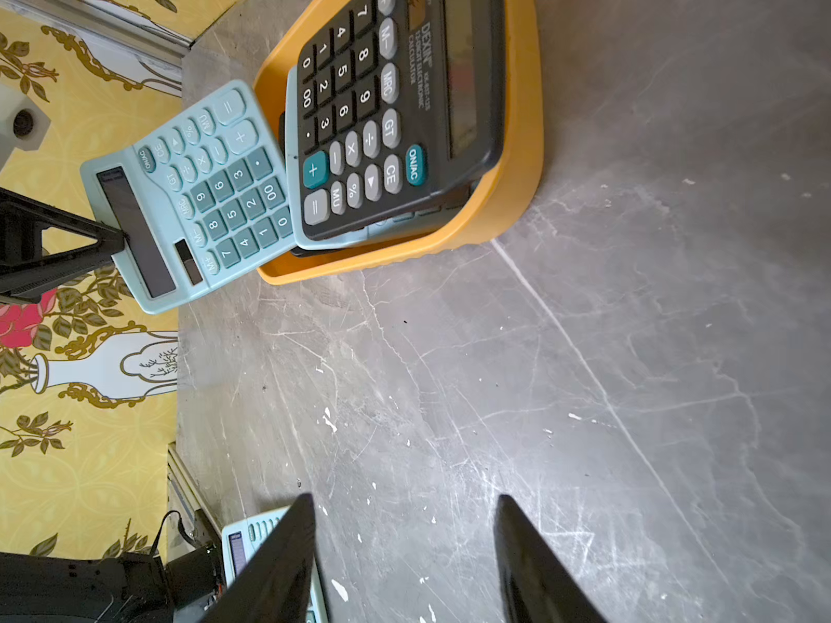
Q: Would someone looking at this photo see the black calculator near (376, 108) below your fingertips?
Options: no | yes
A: no
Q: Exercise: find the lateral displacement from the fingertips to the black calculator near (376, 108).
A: left: 13 millimeters
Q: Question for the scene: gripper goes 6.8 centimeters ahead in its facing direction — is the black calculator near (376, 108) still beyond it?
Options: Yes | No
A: Yes
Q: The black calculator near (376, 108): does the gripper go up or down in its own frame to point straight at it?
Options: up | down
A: up
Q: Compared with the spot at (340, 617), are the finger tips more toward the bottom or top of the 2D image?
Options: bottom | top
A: top
